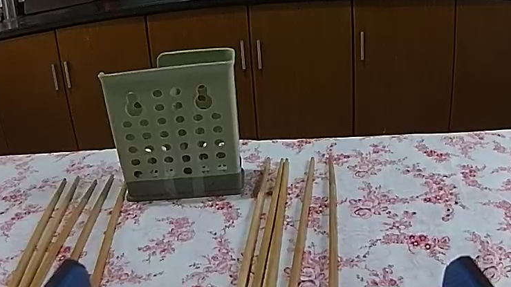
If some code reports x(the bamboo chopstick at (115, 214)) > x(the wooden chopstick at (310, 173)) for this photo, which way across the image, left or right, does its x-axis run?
left
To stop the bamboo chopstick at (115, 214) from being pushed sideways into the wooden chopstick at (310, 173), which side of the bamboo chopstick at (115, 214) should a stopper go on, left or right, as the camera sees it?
right
